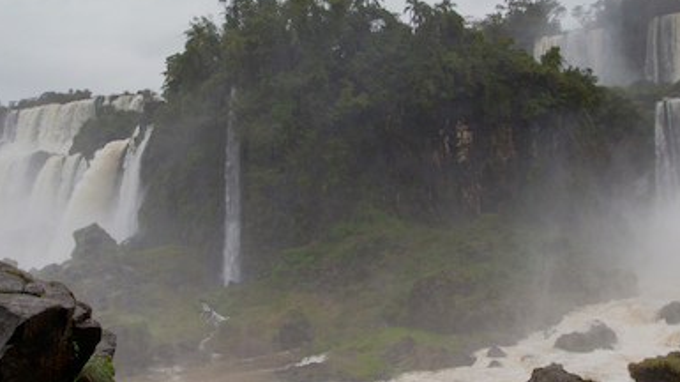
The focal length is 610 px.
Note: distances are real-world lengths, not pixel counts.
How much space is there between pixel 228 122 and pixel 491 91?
1444 cm

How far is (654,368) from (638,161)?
2567 centimetres

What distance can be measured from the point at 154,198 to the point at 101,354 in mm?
29603

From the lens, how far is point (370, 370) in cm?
2158

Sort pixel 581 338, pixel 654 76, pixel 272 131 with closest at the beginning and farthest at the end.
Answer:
pixel 581 338 → pixel 272 131 → pixel 654 76

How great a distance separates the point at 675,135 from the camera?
32.4m

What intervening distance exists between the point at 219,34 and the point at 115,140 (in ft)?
40.0

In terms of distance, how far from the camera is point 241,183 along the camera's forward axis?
33.4 m

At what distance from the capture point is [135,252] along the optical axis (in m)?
32.6

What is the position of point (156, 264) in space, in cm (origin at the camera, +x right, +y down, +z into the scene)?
(-950, 387, 3186)

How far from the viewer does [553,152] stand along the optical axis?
3443 centimetres

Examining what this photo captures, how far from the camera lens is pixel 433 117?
1346 inches

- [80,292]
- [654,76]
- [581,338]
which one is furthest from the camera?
[654,76]

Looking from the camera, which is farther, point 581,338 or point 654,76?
point 654,76

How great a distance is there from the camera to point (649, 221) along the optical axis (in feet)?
111

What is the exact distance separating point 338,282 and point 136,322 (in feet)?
32.5

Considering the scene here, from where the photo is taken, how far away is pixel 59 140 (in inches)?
1855

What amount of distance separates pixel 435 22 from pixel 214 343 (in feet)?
67.0

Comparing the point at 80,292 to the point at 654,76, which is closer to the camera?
the point at 80,292

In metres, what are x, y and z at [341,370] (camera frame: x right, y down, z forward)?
(0.07, 6.56, 21.89)

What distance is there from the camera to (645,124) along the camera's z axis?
34585 mm

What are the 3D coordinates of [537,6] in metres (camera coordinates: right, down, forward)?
(16.39, -15.09, 51.79)
